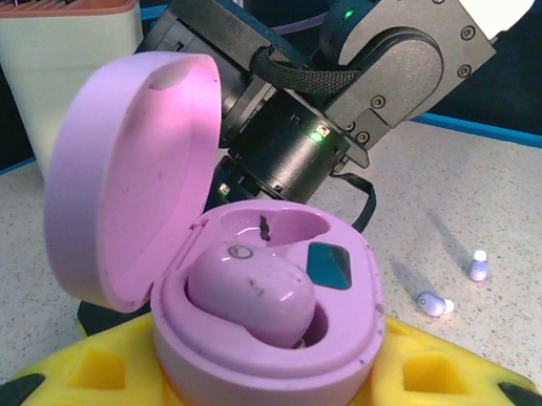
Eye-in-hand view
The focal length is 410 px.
the pink charging case at <264, 360> camera range (cm)	5.4
pixel <497, 219> depth (from camera) (cm)	43.8
more distant: pixel <476, 175> or pixel <326, 128>	pixel <476, 175>
pixel <200, 236> distance from lens (cm)	8.2
